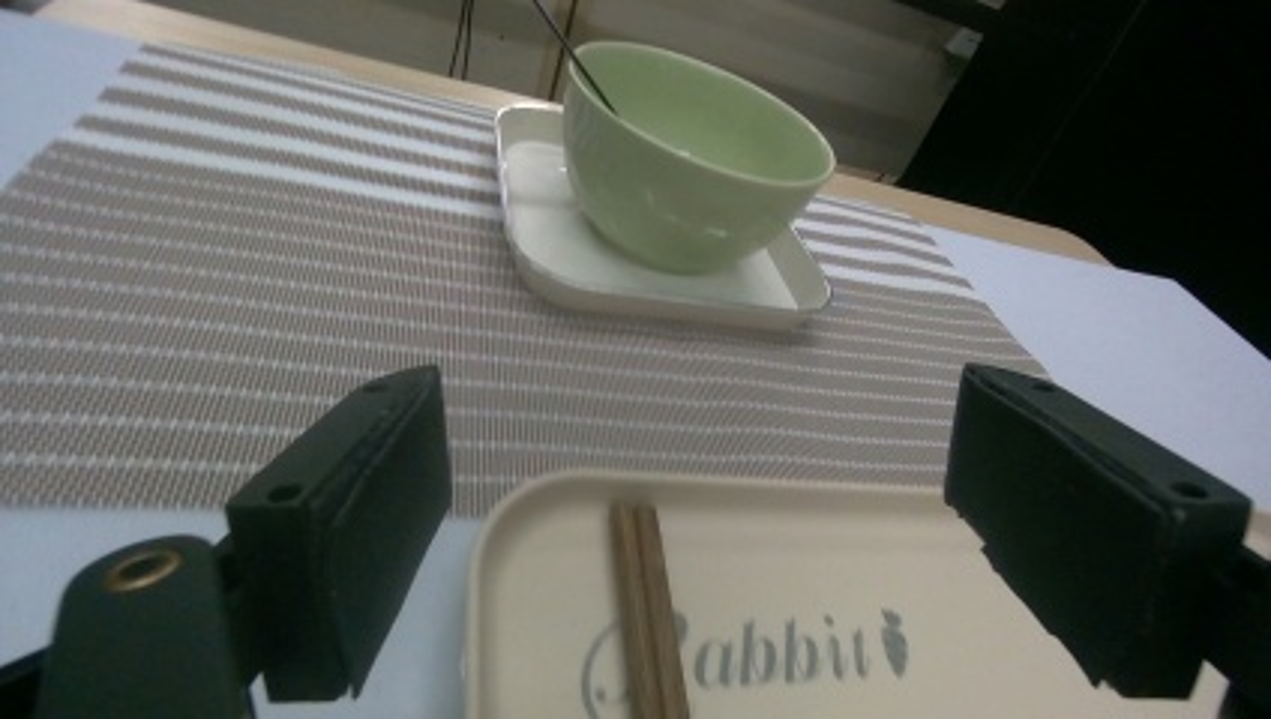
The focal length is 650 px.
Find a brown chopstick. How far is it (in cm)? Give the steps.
Position in the image: (651, 642)
Edge pixels: (621, 615), (669, 608)
Size in pixels = √((669 - 621)² + (615 - 608)²) = 49 px
Actual size ≈ 1.3 cm
Distance = focal length · actual size / size in pixels = 650 · 1.3 / 49 = 17.2 cm
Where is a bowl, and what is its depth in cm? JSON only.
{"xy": [699, 169], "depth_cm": 23.2}
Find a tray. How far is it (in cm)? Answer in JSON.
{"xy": [651, 295], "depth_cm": 26.4}
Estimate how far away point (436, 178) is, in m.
0.296
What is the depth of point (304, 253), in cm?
23.5
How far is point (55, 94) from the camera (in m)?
0.254
